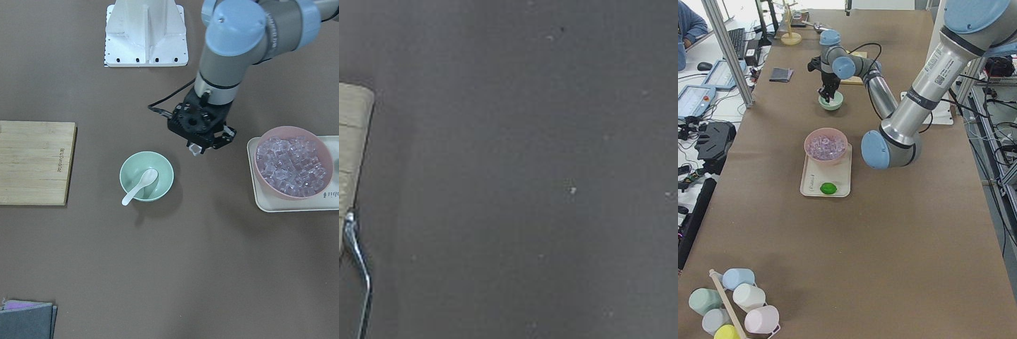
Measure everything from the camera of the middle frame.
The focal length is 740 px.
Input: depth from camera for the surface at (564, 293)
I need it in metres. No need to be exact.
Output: 0.37 metres
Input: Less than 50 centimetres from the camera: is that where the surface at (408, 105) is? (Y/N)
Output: Y
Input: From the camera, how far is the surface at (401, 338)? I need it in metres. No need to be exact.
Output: 0.37 metres
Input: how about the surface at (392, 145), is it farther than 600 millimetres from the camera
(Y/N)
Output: N
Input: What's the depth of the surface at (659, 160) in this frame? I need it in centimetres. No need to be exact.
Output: 37 centimetres
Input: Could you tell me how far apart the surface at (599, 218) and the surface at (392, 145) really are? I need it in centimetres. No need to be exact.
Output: 11 centimetres
